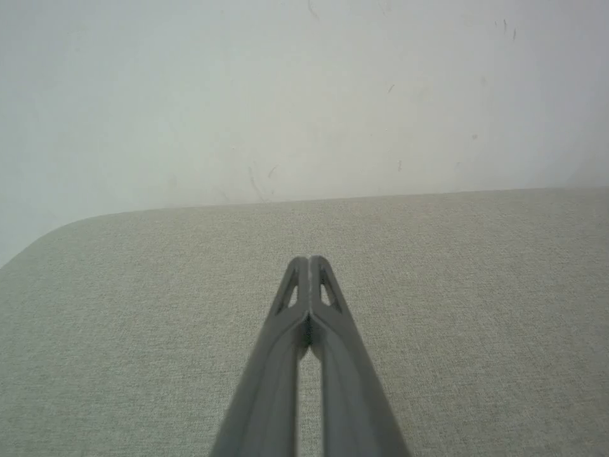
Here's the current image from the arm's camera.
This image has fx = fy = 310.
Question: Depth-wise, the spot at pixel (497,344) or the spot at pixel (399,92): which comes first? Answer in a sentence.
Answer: The spot at pixel (497,344) is closer to the camera.

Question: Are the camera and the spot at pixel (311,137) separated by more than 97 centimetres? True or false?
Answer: False

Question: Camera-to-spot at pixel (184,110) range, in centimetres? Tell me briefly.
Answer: About 51 centimetres from the camera.

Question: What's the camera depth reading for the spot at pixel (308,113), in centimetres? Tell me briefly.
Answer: Roughly 51 centimetres from the viewpoint.

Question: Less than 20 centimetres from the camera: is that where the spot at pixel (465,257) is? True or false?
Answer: False

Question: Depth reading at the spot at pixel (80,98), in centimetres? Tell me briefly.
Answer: Roughly 50 centimetres from the viewpoint.

